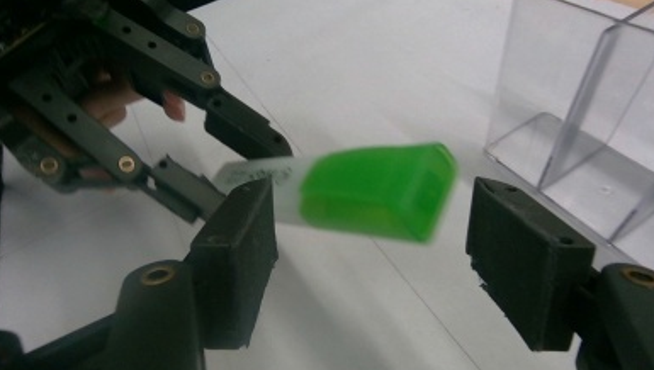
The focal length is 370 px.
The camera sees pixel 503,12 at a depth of 13 inches.
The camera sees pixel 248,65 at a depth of 13 inches.
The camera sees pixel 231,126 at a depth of 6 inches.
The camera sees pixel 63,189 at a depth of 5 inches.
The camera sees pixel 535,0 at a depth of 6 inches.
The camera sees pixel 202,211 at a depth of 5 inches.
